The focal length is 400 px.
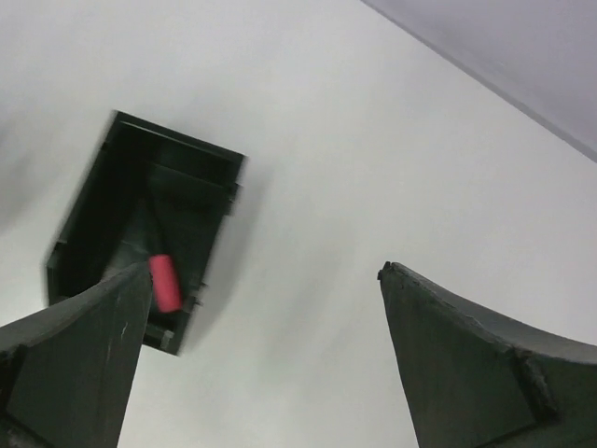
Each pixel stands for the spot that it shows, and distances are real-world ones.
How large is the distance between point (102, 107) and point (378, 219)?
1.034ft

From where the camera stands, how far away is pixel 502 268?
0.47m

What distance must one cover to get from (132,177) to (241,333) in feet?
0.61

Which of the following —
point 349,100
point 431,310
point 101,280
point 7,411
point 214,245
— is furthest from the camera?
point 349,100

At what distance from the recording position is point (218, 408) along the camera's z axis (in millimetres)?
370

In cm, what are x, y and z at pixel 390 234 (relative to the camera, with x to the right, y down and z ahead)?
(9.8, 1.2, 44.5)

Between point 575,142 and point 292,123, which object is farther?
point 575,142

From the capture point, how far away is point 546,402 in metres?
0.06

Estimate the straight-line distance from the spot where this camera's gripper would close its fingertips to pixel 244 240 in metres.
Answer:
0.26

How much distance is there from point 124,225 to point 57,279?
92 millimetres

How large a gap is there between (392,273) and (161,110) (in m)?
0.36

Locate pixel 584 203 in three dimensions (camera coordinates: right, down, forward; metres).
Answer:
(0.344, -0.024, 0.509)

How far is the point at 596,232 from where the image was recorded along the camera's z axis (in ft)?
1.65

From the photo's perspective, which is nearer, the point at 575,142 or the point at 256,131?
the point at 256,131

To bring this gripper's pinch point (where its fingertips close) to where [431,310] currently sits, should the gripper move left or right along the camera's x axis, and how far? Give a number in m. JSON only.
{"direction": "right", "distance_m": 0.046}

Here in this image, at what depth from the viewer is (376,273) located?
0.43 metres

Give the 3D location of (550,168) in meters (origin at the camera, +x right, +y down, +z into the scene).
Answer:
(0.306, -0.067, 0.510)

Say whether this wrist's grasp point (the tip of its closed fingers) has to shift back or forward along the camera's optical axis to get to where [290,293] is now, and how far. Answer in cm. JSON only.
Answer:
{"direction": "forward", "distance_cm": 25.9}

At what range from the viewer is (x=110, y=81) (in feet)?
1.35

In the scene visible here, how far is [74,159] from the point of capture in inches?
15.27

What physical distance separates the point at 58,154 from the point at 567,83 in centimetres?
55.1

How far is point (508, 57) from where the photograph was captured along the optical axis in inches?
18.71

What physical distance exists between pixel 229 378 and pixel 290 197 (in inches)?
7.51

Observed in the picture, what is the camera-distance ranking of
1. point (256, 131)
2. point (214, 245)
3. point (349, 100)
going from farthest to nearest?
point (349, 100) → point (256, 131) → point (214, 245)

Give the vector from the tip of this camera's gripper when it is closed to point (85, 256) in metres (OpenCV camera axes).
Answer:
(-0.179, 0.012, 0.198)

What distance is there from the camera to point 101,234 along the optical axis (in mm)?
368
